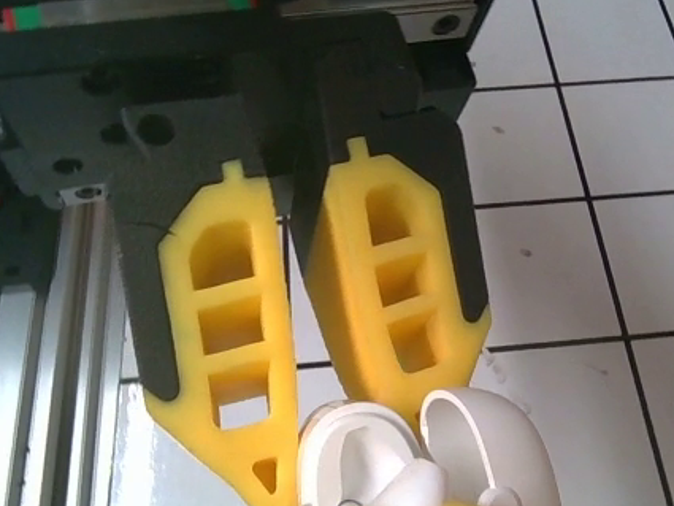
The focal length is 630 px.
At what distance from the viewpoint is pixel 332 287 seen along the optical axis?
0.12 m

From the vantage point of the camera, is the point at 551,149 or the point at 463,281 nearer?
the point at 463,281

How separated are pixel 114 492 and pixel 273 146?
0.28 metres

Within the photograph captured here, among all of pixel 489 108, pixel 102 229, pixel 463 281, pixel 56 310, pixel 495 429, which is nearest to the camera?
pixel 495 429

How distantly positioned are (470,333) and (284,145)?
0.05 metres

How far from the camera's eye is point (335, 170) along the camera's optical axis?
0.11 metres

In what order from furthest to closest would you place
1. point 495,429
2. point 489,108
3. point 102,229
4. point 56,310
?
1. point 489,108
2. point 102,229
3. point 56,310
4. point 495,429

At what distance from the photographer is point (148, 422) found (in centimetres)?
35.3

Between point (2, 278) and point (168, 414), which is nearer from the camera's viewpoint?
point (168, 414)

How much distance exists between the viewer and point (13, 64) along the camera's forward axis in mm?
103

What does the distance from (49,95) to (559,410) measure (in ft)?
1.01

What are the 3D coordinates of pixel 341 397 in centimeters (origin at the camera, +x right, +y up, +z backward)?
(0.3, -8.2, -35.2)

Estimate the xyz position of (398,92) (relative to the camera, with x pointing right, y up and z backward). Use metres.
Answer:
(0.011, 0.028, -0.113)

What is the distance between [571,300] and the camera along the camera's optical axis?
371 mm

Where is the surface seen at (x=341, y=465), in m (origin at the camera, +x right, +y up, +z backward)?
(0.001, -0.034, -0.099)

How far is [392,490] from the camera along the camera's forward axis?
3.52 inches

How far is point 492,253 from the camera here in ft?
1.28

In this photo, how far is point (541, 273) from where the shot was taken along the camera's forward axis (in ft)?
1.25

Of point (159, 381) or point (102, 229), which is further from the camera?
point (102, 229)

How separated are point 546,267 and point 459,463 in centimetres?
30.6

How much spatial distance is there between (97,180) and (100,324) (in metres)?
0.27

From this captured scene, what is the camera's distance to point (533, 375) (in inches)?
13.78

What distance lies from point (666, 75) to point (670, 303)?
18.9 centimetres
